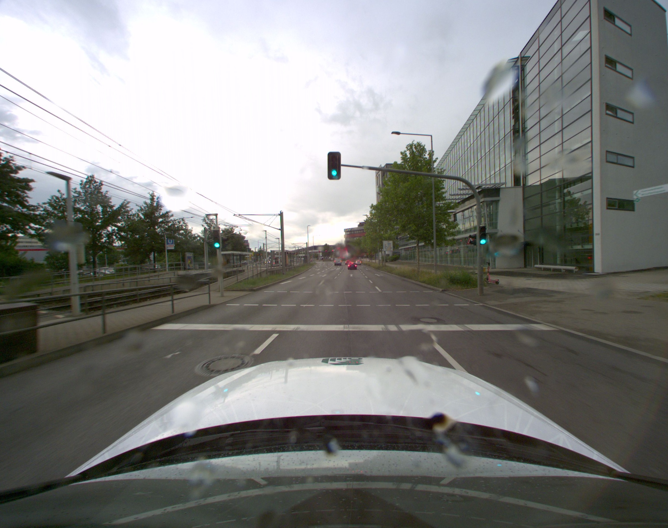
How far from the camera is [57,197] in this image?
2805 centimetres

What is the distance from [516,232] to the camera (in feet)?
90.2

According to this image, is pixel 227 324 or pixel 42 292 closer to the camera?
pixel 227 324

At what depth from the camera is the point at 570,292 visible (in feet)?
32.0

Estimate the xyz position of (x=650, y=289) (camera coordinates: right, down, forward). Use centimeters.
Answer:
(1182, 102, 947)

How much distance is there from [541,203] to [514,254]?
581 centimetres

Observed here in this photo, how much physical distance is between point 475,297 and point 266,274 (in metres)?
17.9

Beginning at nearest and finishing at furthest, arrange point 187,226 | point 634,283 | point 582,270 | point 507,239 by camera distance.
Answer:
point 634,283
point 582,270
point 507,239
point 187,226

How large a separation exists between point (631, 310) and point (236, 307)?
37.9ft

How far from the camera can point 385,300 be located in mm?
10227

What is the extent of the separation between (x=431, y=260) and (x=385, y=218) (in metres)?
30.0

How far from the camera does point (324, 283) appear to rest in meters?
18.4

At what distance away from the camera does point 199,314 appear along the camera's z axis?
25.4ft

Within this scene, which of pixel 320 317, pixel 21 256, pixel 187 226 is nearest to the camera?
pixel 320 317

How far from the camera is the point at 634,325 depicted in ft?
17.9

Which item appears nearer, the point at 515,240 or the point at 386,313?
the point at 386,313

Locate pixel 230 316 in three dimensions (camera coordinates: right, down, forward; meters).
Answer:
(-3.18, 1.56, 7.34)

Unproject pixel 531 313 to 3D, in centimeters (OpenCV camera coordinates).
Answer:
(549, 144, 711)

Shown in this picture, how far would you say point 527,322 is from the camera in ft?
20.8

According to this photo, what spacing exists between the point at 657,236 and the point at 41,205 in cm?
5790

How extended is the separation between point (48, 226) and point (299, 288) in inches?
1163

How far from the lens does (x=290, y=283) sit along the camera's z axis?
18.4 m

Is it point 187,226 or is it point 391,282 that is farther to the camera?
point 187,226
